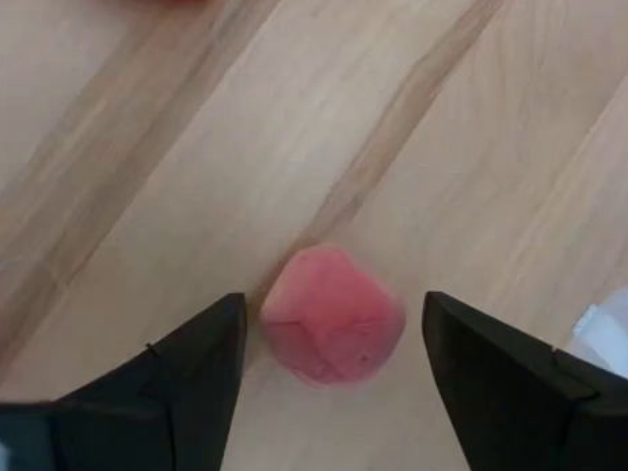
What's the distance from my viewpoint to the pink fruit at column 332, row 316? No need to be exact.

about 11 cm

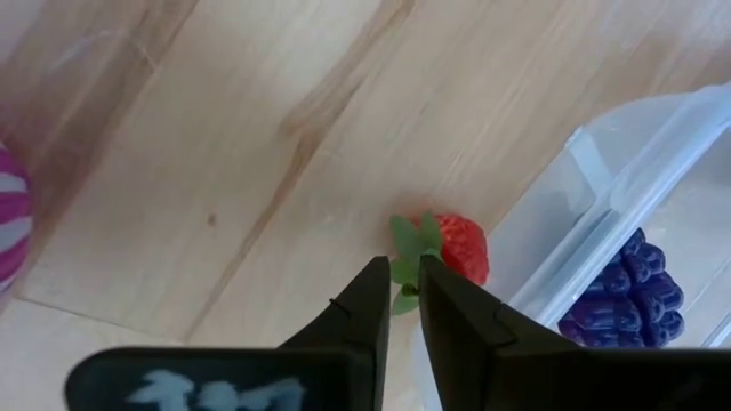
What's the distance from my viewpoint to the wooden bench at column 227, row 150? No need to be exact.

about 11 cm

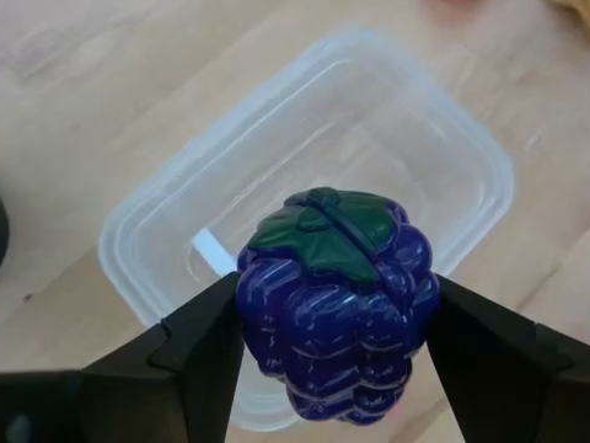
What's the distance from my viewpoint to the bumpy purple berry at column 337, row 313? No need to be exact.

about 7 cm

